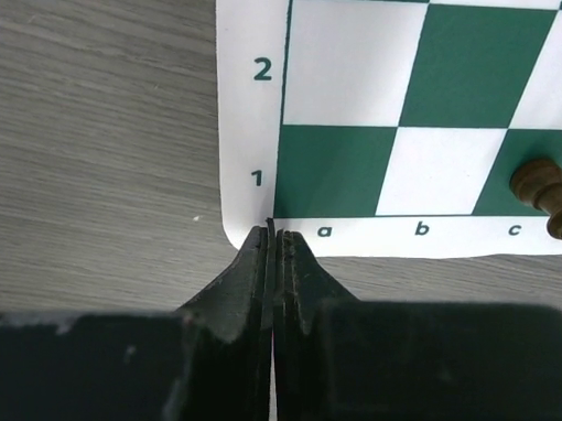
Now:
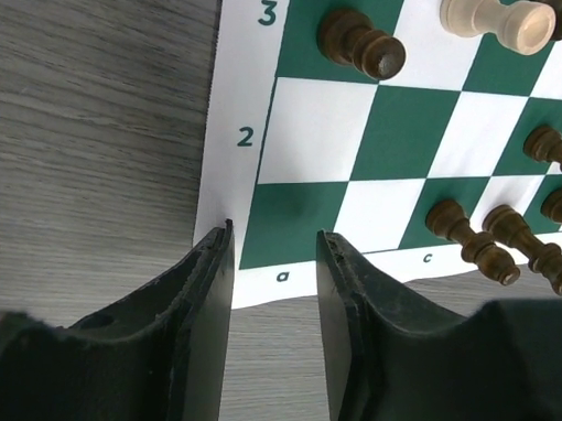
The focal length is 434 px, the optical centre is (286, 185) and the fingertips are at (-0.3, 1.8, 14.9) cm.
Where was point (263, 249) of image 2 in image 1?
[299, 199]
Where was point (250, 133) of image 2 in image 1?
[268, 65]
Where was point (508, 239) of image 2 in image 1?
out of view
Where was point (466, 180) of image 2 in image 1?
out of view
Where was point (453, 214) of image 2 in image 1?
[545, 176]
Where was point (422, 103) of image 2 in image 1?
[497, 27]
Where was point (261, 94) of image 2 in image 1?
[276, 18]
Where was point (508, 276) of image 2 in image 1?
out of view
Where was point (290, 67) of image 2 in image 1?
out of view
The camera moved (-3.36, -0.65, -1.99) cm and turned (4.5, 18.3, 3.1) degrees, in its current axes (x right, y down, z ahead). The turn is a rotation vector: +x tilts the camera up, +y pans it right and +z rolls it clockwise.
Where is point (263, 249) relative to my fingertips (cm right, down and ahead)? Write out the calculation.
Match in image 1: (299, 199)
Lens distortion: small
With the camera's turn undone = (299, 199) rotated by (-4.5, -18.3, -3.1) degrees = (158, 238)
Shift in x = 158 - 263 = -105 px
Pixels from centre = 158 - 286 = -128 px
Depth = (focal length * move right - pixels from centre * move ahead) / shift = (434 * (-3.36) - (-128) * (-1.99)) / (-105) = (-1458.24 - 254.72) / (-105) = -1712.96 / (-105) = 16.3 cm
Right of the camera = (x - centre x) * depth / focal length = (263 - 286) * 16.3 / 434 = -0.9 cm
Down from the camera = (y - centre y) * depth / focal length = (249 - 185) * 16.3 / 434 = 2.4 cm
From the fingertips = (right, down, depth) - fingertips = (-0.9, 2.4, 16.3) - (-0.3, 1.8, 14.9) = (-0.6, 0.6, 1.4) cm
Would closing now pinch that exact spot? maybe
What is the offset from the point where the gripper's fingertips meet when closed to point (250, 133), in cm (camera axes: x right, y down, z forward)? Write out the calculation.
Match in image 1: (268, 65)
Lens distortion: small
With the camera's turn undone = (268, 65) rotated by (-4.5, -18.3, -3.1) degrees = (118, 99)
Shift in x = 118 - 250 = -132 px
Pixels from centre = 118 - 286 = -168 px
Depth = (focal length * move right - pixels from centre * move ahead) / shift = (434 * (-3.36) - (-168) * (-1.99)) / (-132) = (-1458.24 - 334.32) / (-132) = -1792.56 / (-132) = 13.6 cm
Right of the camera = (x - centre x) * depth / focal length = (250 - 286) * 13.6 / 434 = -1.1 cm
Down from the camera = (y - centre y) * depth / focal length = (133 - 185) * 13.6 / 434 = -1.6 cm
From the fingertips = (right, down, depth) - fingertips = (-1.1, -1.6, 13.6) - (-0.3, 1.8, 14.9) = (-0.8, -3.4, -1.3) cm
Would closing now pinch that exact spot? no
